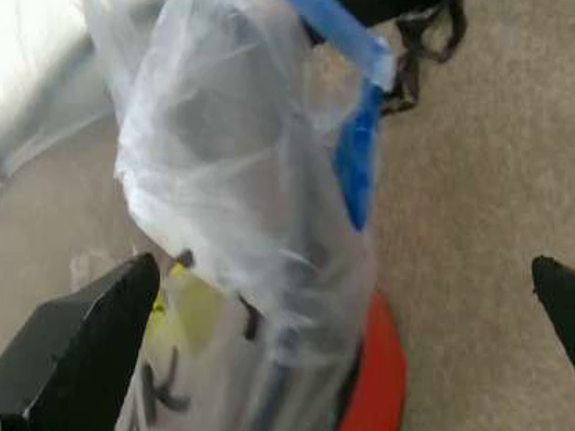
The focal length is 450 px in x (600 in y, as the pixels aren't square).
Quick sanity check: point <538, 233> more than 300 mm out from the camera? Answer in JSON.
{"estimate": true}
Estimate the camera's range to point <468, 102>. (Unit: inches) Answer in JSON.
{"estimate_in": 17.0}
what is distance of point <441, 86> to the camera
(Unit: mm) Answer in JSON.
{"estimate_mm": 447}
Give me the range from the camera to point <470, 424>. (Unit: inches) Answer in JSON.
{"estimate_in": 13.6}
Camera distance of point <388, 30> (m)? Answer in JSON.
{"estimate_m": 0.492}
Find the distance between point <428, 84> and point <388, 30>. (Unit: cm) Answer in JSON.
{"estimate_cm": 7.1}
